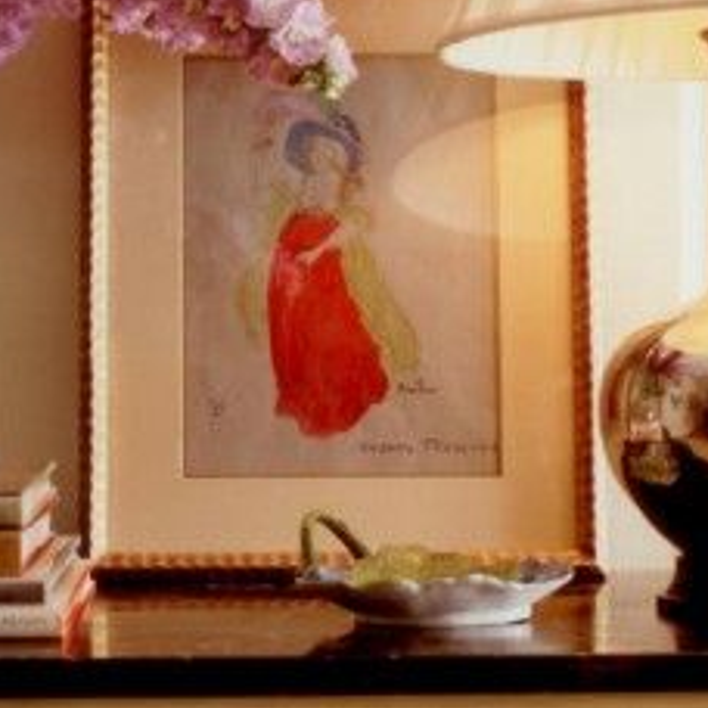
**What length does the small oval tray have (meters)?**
about 0.14 meters

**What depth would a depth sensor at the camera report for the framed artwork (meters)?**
about 1.94 meters

